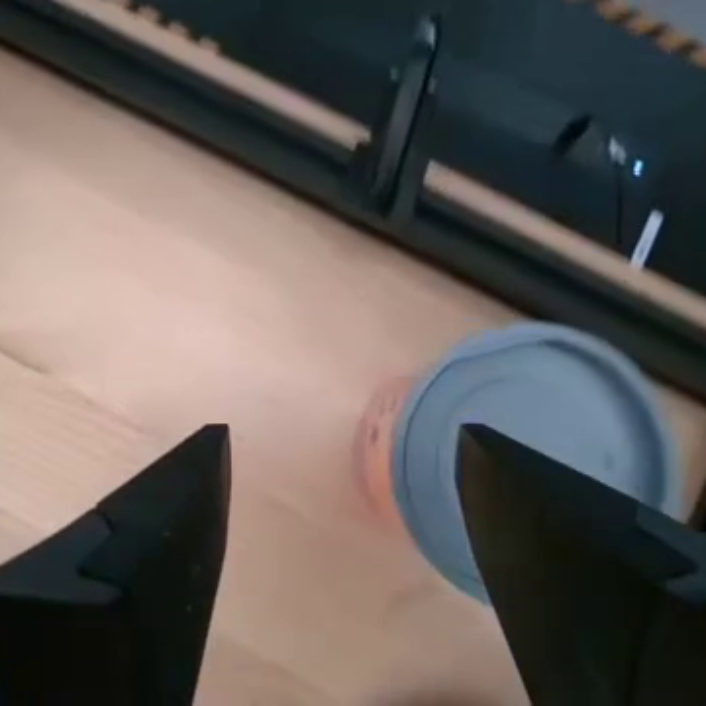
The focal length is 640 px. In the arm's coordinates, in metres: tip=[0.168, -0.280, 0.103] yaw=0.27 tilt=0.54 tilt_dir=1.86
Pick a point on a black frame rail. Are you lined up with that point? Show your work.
Black frame rail: pixel (361, 183)
Spot straight below the gripper: (320, 467)
Gap right in the picture: about 0.014 m
Gap up in the picture: about 0.094 m
Picture right, in the arm's axes = (cos(yaw), sin(yaw)) = (cos(0.27), sin(0.27)) = (0.964, 0.267)
Picture up, in the arm's axes = (-sin(yaw), cos(yaw)) = (-0.267, 0.964)
Move = gap right * picture right + gap up * picture up = 0.014 * (0.964, 0.267) + 0.094 * (-0.267, 0.964) = (-0.012, 0.094) m
Target = tip + move = (0.168, -0.280) + (-0.012, 0.094) = (0.156, -0.186) m
Length of the move = sqrt((-0.012)^2 + 0.094^2) = 0.095 m
Lined up (within 0.02 m)? 0.095 >= 0.02, so no
